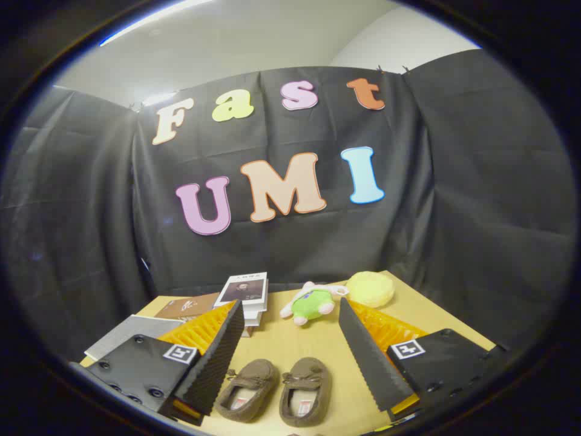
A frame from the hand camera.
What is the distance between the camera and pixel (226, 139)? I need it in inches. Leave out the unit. 37.2
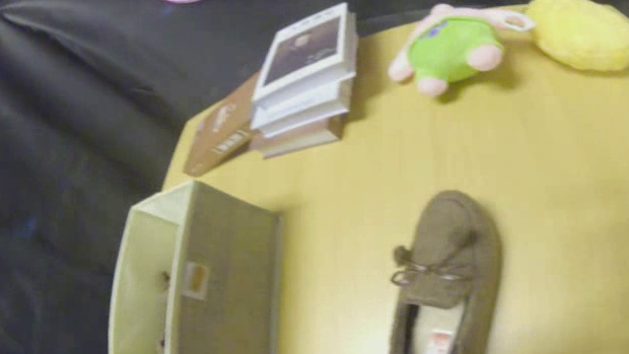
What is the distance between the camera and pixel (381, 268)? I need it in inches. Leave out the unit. 14.3
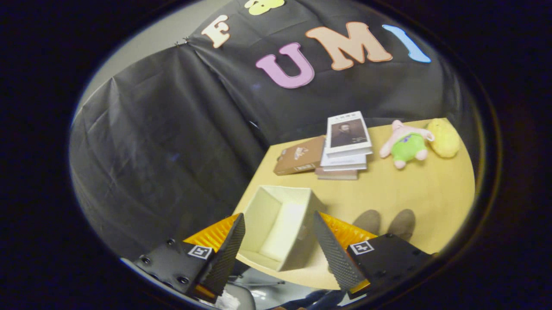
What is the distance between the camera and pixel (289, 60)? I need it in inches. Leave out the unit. 24.5
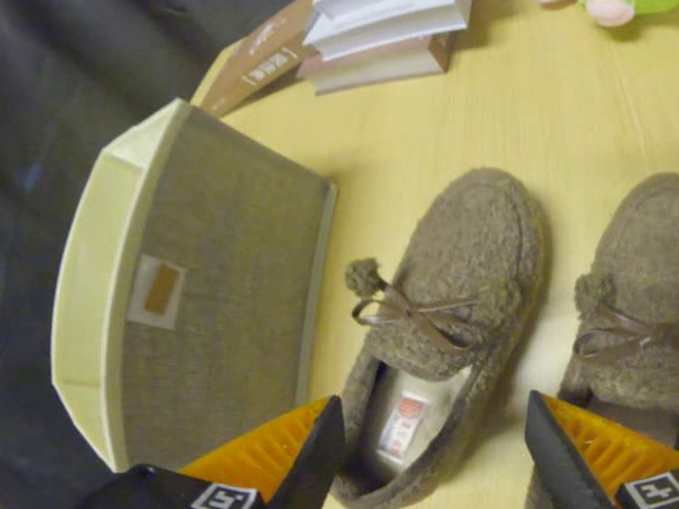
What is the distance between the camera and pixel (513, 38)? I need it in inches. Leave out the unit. 11.2
